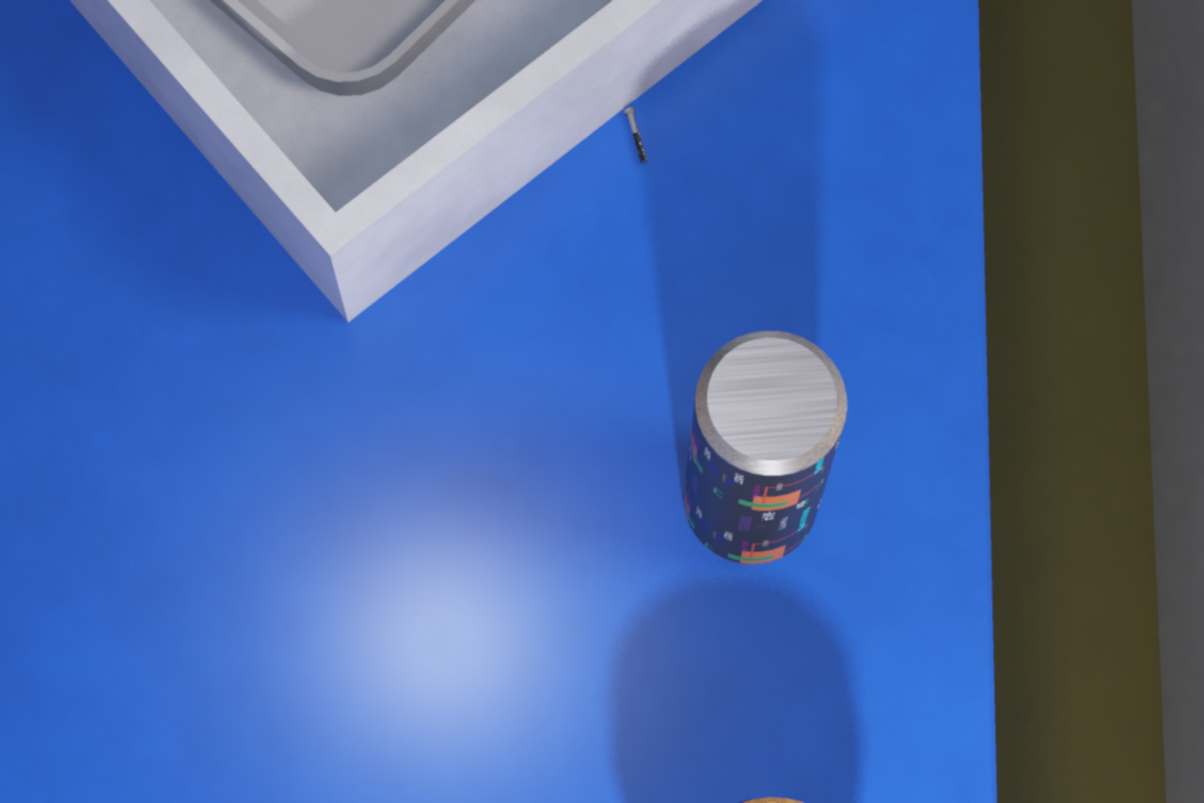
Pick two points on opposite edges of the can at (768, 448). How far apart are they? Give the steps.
True size: about 5.1 cm
Opposite edges: (690, 436), (833, 458)
Size in the image = sqrt((833 - 690)^2 + (458 - 436)^2) = 145 px
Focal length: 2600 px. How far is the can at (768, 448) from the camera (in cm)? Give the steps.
Depth = focal length * true size / size in the image = 2600 * 5.1 / 145 = 91.4 cm
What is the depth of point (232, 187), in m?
1.07
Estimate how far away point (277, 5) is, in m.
1.09
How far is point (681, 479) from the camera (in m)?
1.03
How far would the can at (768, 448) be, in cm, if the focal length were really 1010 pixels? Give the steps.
Depth = focal length * true size / size in the image = 1010 * 5.1 / 145 = 35.5 cm
